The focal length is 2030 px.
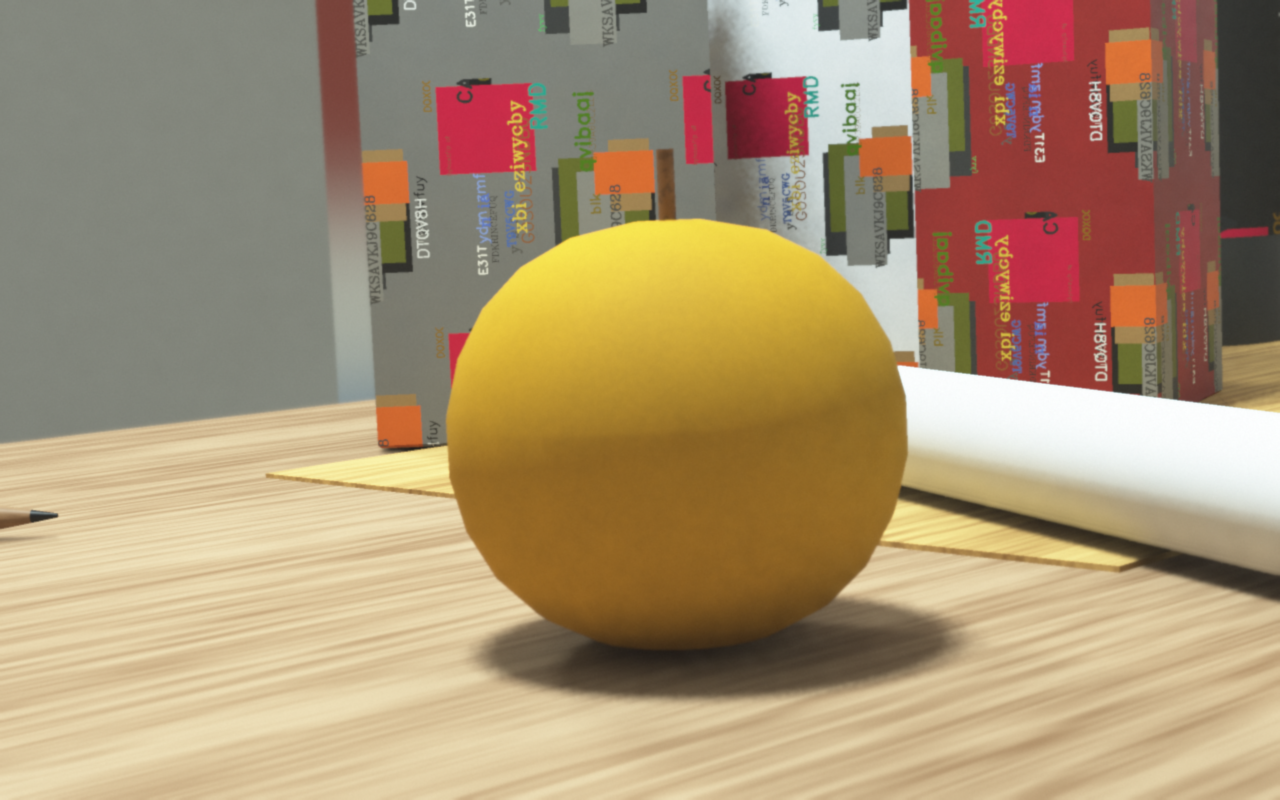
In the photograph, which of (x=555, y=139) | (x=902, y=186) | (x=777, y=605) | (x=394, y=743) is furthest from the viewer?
(x=902, y=186)

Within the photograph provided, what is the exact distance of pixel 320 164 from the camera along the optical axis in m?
6.17

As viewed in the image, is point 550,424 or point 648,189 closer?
point 550,424

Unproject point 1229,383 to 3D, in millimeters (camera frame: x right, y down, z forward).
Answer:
(179, -5, 617)

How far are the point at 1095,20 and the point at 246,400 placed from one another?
549.3 centimetres

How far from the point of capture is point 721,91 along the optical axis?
2.062 ft

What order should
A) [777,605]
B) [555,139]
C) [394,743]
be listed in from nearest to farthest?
1. [394,743]
2. [777,605]
3. [555,139]

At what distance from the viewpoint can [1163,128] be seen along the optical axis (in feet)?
1.73

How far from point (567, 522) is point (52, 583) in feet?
0.46

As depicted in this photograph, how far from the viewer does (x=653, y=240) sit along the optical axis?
0.906 feet

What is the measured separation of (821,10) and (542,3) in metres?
0.12

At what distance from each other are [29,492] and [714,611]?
0.27 metres

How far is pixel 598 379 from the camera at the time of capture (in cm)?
26.3

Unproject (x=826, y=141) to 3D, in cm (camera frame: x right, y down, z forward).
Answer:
(5.7, -7.8, 61.7)

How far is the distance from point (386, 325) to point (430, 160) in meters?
0.04

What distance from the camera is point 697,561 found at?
0.27 metres

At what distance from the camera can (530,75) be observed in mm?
533

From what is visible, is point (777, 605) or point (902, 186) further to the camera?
point (902, 186)

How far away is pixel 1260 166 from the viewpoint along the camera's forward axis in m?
0.75

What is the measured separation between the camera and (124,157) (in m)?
5.41

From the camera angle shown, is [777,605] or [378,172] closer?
[777,605]

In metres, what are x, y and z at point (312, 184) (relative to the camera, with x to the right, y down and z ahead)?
(-0.989, -0.651, 6.138)

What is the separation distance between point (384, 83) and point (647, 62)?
6.9 centimetres
